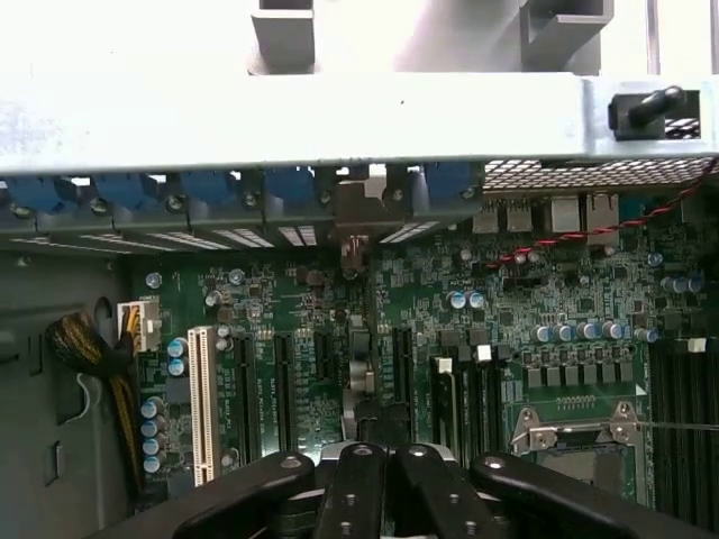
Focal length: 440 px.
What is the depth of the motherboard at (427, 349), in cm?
23.7
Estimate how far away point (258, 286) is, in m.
0.229
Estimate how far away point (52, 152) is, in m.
0.079
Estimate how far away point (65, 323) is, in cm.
15.9
